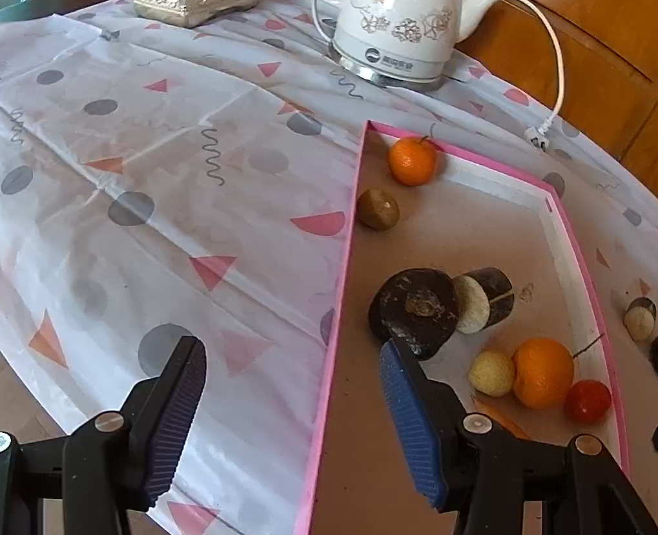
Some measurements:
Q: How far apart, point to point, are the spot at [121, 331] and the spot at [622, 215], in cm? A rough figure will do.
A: 50 centimetres
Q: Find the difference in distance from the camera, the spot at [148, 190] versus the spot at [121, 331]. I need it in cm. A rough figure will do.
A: 6 centimetres
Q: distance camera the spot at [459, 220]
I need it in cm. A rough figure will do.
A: 29 centimetres
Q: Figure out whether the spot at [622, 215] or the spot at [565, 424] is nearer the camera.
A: The spot at [565, 424]
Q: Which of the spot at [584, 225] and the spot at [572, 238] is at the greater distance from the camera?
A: The spot at [584, 225]
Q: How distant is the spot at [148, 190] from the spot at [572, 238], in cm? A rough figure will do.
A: 32 centimetres
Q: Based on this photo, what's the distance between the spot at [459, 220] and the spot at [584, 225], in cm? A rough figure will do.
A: 18 centimetres
